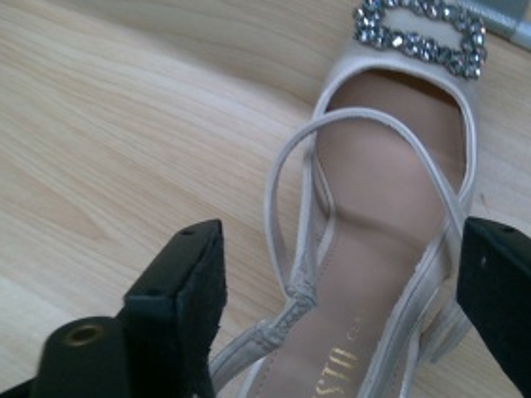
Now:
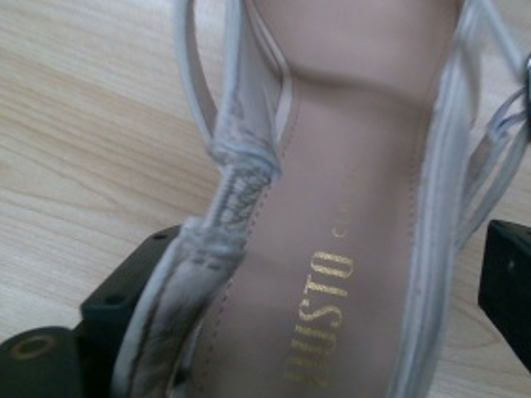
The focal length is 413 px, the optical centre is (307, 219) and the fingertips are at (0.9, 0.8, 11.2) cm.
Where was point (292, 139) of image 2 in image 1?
[330, 262]
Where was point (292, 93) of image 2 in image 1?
[335, 228]
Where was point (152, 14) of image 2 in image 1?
[240, 148]
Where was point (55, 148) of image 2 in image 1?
[156, 236]
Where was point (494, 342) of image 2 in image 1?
out of view
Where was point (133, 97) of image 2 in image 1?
[219, 207]
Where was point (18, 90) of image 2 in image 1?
[138, 191]
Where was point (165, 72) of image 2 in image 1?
[244, 191]
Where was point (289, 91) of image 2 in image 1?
[332, 226]
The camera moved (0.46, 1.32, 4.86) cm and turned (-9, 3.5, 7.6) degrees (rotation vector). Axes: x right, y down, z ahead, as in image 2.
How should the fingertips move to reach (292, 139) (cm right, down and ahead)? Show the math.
In image 1: (330, 262)
Lens distortion: small
Corrected for the turn = (330, 262) rotated by (9, -3.5, -7.6) degrees = (306, 195)
Parallax in y = 195 - 139 = 56 px
Pixels from centre = 195 - 219 = -24 px
Depth = (focal length × move down - pixels from centre × move ahead) / parallax = (413 × 1.32 - (-24) × 4.86) / 56 = (545.16 - (-116.64)) / 56 = 661.8 / 56 = 11.8 cm
Right of the camera = (x - centre x) × depth / focal length = (292 - 307) × 11.8 / 413 = -0.4 cm
Down from the camera = (y - centre y) × depth / focal length = (139 - 219) × 11.8 / 413 = -2.3 cm
Offset = (right, down, depth) - fingertips = (-0.4, -2.3, 11.8) - (0.9, 0.8, 11.2) = (-1.3, -3.1, 0.6) cm
Between the fingers? no
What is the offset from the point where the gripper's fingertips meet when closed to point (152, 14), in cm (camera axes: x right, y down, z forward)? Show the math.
In image 1: (240, 148)
Lens distortion: small
Corrected for the turn = (240, 148) rotated by (9, -3.5, -7.6) degrees = (197, 89)
Parallax in y = 89 - 14 = 75 px
Pixels from centre = 89 - 219 = -130 px
Depth = (focal length × move down - pixels from centre × move ahead) / parallax = (413 × 1.32 - (-130) × 4.86) / 75 = (545.16 - (-631.8)) / 75 = 1176.96 / 75 = 15.7 cm
Right of the camera = (x - centre x) × depth / focal length = (152 - 307) × 15.7 / 413 = -5.9 cm
Down from the camera = (y - centre y) × depth / focal length = (14 - 219) × 15.7 / 413 = -7.8 cm
Offset = (right, down, depth) - fingertips = (-5.9, -7.8, 15.7) - (0.9, 0.8, 11.2) = (-6.8, -8.6, 4.5) cm
Between the fingers? no
